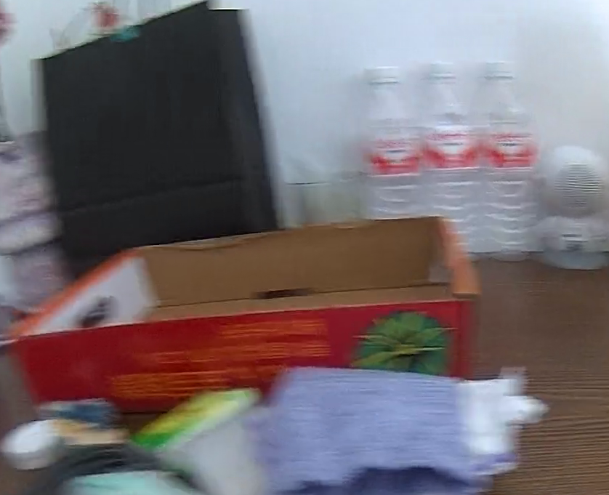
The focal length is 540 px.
Which sits closer to the camera, the purple cloth at <373, 444> or the spot at pixel <490, 215>, in this frame? Reply in plain English.
=> The purple cloth at <373, 444>.
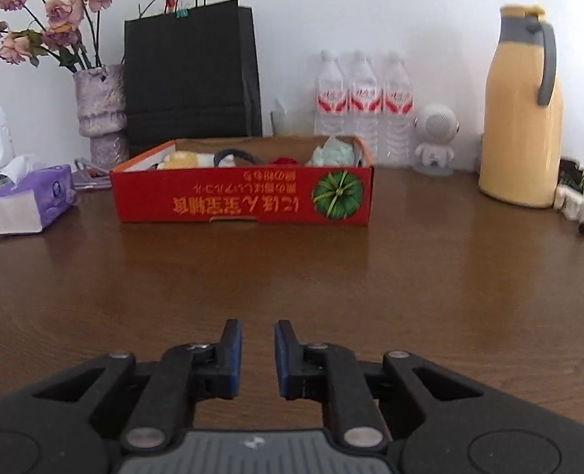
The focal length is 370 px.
Which sits closer to the camera, the shallow red cardboard box at <240, 201> or the spot at pixel <204, 11>, in this frame? Reply in plain English.
=> The shallow red cardboard box at <240, 201>.
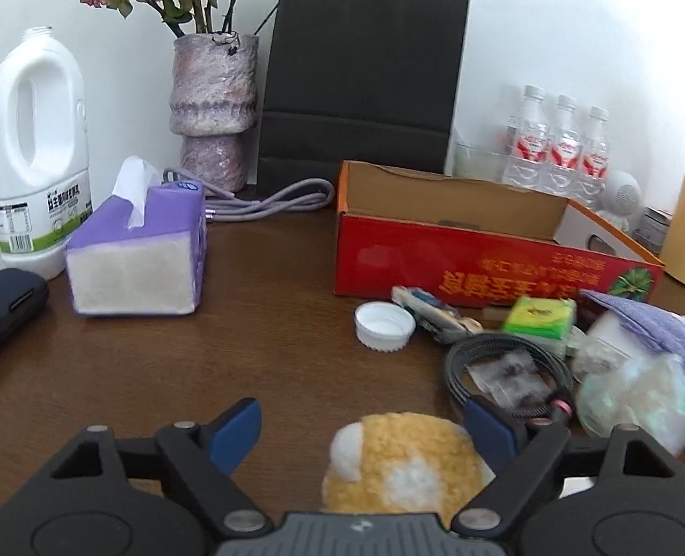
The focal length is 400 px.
Which sits closer to the camera, the purple cloth at <655, 332> or the spot at pixel <258, 22>, in this frame? Reply in plain English.
=> The purple cloth at <655, 332>.
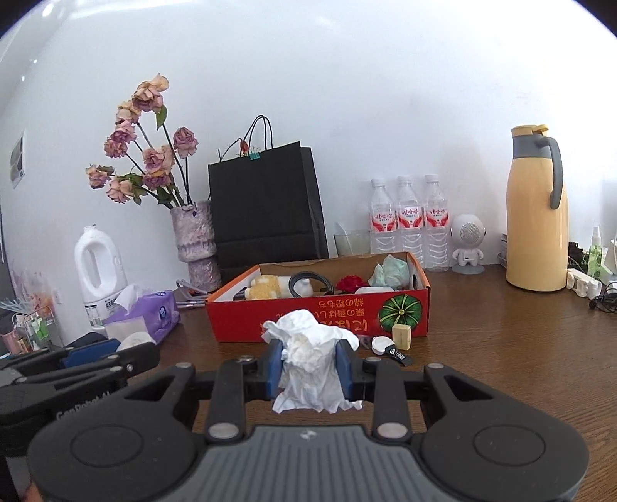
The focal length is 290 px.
Which sits closer to the camera, the green cloth at <391, 270> or the spot at pixel <295, 214>, in this frame? Reply in plain English.
=> The green cloth at <391, 270>.
